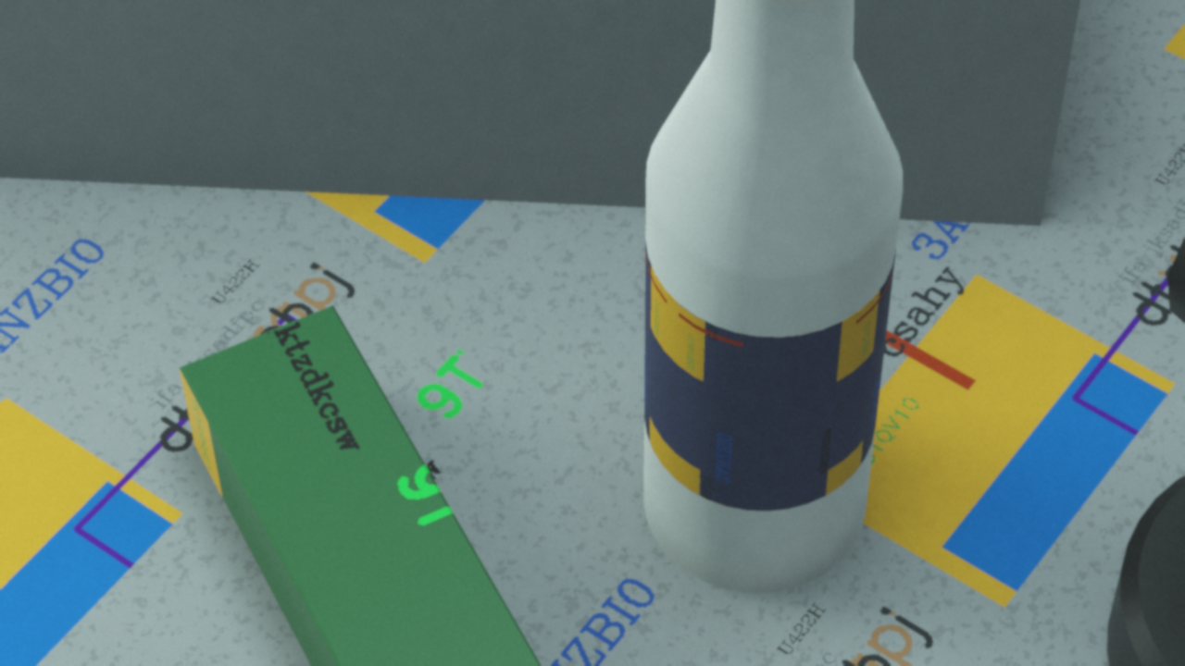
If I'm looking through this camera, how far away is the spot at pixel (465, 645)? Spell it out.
seventy-six centimetres
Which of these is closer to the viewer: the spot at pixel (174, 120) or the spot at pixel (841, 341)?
the spot at pixel (841, 341)
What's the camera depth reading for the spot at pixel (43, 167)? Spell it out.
eighty-nine centimetres
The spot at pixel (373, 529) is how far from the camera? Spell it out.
seventy-eight centimetres
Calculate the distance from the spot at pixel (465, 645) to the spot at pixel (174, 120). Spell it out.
twenty centimetres
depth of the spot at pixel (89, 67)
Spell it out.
eighty-five centimetres
